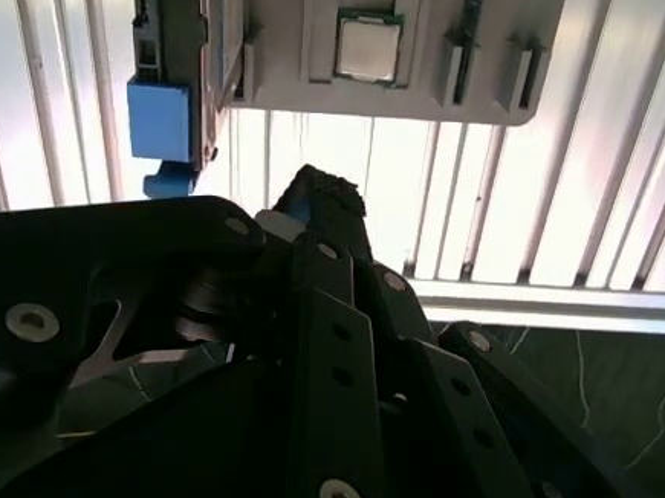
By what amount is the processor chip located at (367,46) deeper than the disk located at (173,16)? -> around 14.2 cm
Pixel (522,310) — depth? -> around 44.8 cm
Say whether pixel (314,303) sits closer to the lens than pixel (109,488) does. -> no
